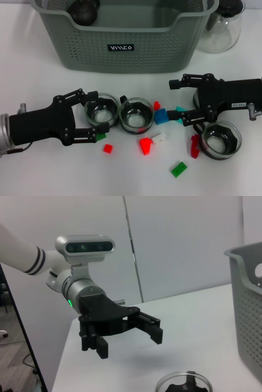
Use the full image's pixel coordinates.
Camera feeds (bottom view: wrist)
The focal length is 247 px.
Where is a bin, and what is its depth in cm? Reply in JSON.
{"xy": [248, 298], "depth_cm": 36.1}
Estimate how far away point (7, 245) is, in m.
0.448
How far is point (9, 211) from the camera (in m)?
0.708
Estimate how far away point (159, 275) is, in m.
0.810
